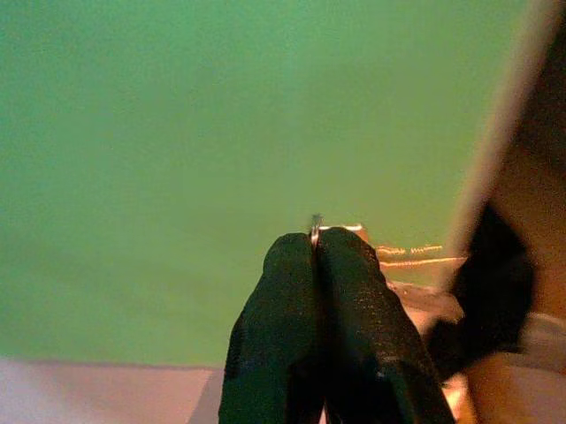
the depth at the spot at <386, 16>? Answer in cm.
roughly 10.8 cm

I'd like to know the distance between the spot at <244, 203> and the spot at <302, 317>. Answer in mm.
roughly 95 mm

